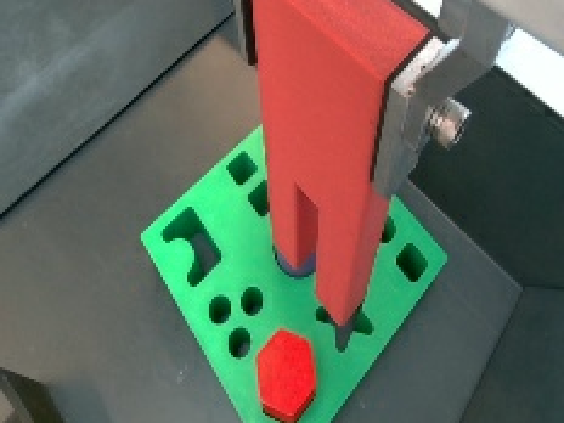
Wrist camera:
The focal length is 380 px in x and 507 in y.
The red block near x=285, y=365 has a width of 4.4 cm.
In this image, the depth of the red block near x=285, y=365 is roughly 30.1 cm.
